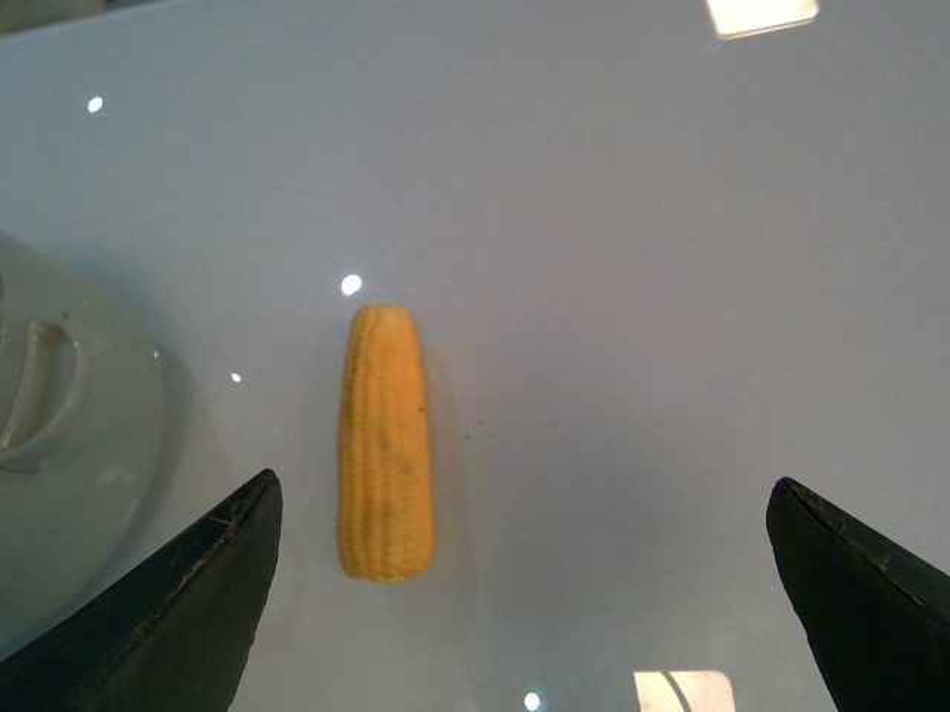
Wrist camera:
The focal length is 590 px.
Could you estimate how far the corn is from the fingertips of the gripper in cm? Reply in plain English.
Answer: approx 21.3 cm
